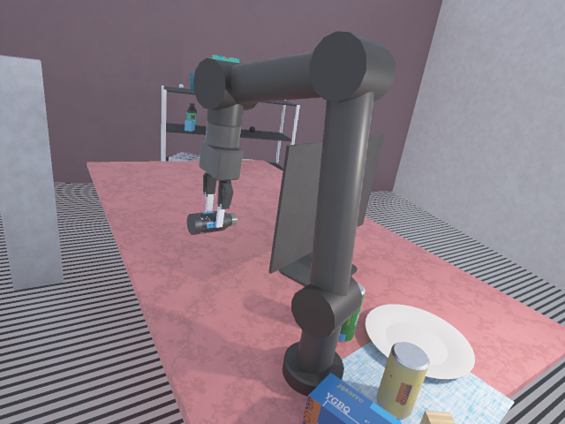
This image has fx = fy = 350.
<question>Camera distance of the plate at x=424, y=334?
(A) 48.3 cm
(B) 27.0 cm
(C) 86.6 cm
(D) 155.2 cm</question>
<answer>(C)</answer>
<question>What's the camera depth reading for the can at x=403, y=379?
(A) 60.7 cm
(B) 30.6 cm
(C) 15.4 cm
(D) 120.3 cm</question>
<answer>(A)</answer>
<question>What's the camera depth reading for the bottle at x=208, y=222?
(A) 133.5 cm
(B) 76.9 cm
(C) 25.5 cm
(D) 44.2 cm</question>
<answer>(B)</answer>
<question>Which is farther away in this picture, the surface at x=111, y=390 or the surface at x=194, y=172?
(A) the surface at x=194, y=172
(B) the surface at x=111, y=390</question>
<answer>(A)</answer>
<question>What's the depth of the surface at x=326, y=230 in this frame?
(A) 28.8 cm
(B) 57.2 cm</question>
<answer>(B)</answer>
